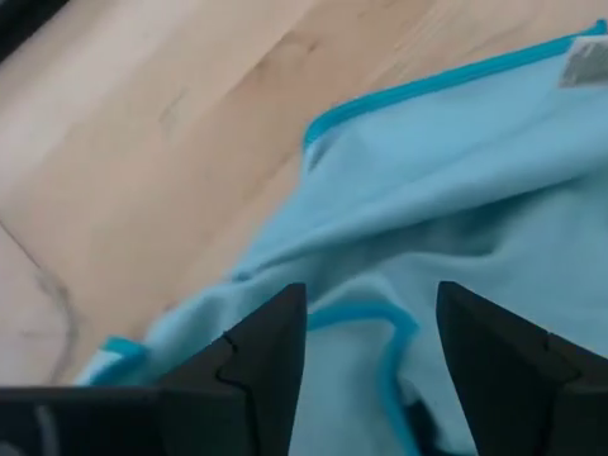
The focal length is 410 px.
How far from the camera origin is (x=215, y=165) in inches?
7.47

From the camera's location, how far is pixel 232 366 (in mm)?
64

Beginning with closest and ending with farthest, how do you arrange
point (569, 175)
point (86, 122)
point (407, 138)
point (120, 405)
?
point (120, 405), point (569, 175), point (407, 138), point (86, 122)

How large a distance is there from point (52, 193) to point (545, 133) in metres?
0.213

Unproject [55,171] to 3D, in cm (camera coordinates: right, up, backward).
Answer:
(-11.8, 2.7, -20.5)

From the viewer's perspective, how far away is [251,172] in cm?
18.5

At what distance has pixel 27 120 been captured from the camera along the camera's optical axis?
216mm

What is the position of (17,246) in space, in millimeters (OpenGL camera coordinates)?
(-131, -8, -197)

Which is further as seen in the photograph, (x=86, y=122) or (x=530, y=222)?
(x=86, y=122)

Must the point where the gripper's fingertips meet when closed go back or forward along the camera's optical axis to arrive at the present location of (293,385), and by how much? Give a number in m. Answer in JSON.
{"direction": "back", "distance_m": 0.020}

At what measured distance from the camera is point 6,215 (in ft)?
0.664

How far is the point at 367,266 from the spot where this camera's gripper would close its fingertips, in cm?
3.8

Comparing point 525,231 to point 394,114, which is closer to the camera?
point 525,231

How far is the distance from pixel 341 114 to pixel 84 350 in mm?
149

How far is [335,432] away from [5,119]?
220 millimetres

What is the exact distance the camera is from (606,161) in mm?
129

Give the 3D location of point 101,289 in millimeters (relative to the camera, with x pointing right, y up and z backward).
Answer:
(-87, -27, -183)

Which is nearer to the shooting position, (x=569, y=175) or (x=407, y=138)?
(x=569, y=175)

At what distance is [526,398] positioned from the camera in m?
0.063

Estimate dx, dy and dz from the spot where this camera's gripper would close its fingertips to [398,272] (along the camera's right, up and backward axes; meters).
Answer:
(0.014, 0.004, -0.034)

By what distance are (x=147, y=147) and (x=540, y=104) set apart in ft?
0.577

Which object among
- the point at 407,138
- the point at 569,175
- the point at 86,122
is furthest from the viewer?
the point at 86,122

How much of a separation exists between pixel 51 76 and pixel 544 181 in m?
0.237

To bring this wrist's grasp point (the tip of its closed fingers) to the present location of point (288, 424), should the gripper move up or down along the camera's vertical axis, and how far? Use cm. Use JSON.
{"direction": "down", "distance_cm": 2.0}

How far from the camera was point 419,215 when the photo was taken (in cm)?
13.7

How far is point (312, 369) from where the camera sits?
12.8 centimetres

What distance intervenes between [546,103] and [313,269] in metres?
0.118
